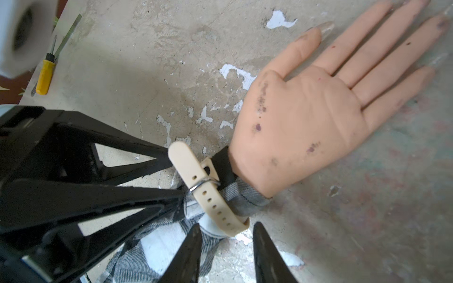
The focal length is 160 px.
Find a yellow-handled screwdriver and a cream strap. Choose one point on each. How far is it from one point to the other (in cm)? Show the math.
Yellow-handled screwdriver: pixel (46, 74), depth: about 36.0 cm
Cream strap: pixel (183, 158), depth: about 10.0 cm
Difference across the image: about 40.9 cm
Depth difference = 36.0 - 10.0 = 26.0 cm
Total distance = sqrt(difference across the image^2 + depth difference^2) = sqrt(40.9^2 + 26.0^2) = 48.5 cm
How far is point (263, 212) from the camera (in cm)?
14.8
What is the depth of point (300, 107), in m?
0.116
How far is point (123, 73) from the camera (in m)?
0.266
